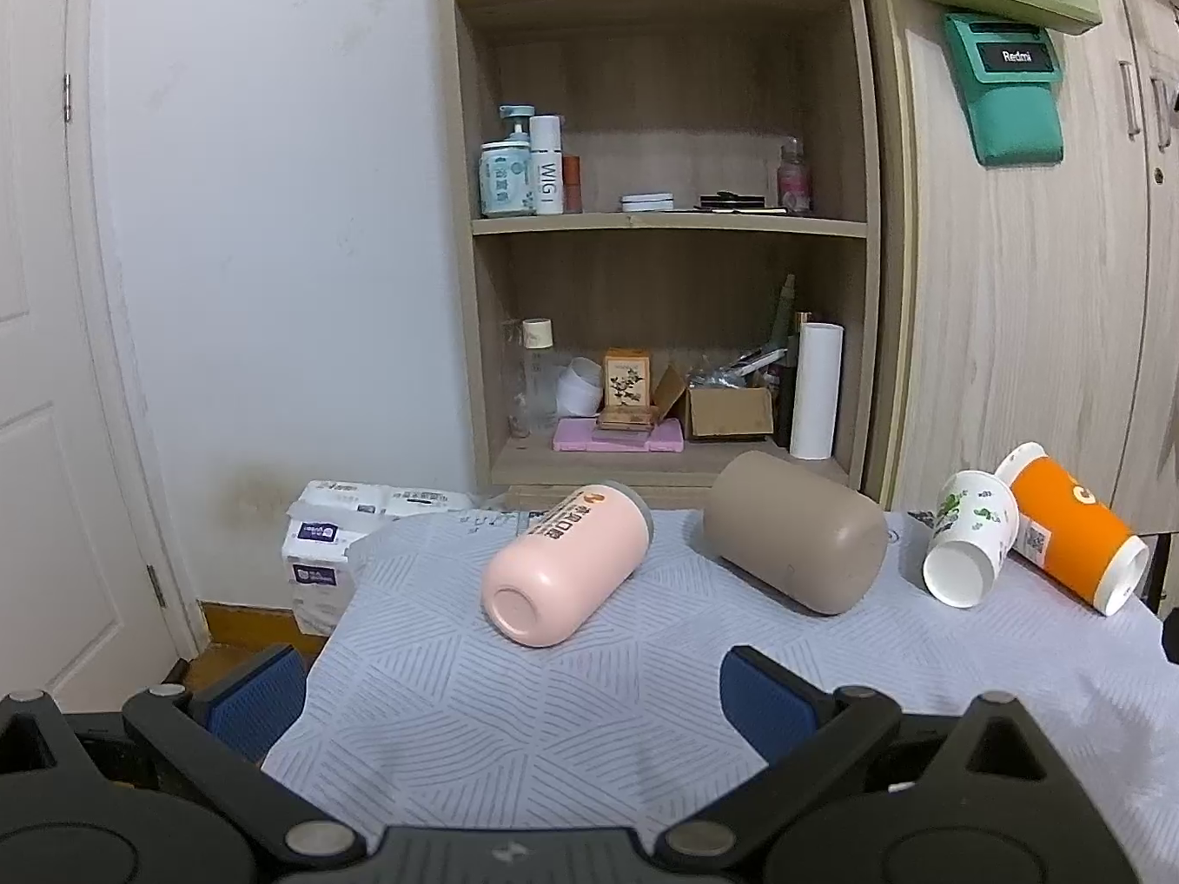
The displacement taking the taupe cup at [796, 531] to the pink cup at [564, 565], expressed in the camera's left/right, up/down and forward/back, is 136 millimetres left, 17 millimetres down and 8 millimetres back.
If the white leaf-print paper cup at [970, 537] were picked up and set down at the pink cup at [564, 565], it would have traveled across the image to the left.
